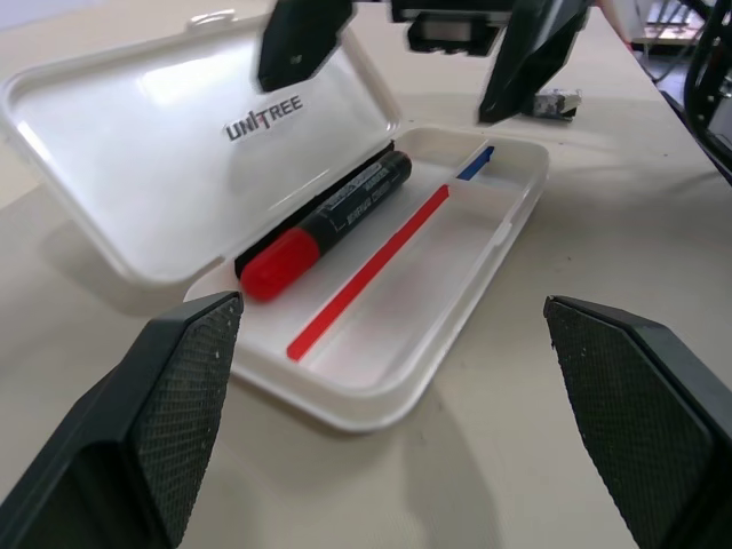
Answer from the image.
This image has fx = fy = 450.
* **range to the red marker @ (327,227):** 20.4 centimetres.
* **d(pixel (627,399), the red marker @ (327,227)):** 15.1 centimetres.
* **measured distance pixel (157,512) to pixel (637,499):** 7.1 centimetres.
* **3D distance between pixel (286,54) and pixel (412,288):** 10.7 centimetres.
* **depth reading for pixel (333,152):** 24.8 centimetres.
* **point-to-point distance pixel (722,166)–pixel (333,152):** 24.3 centimetres.
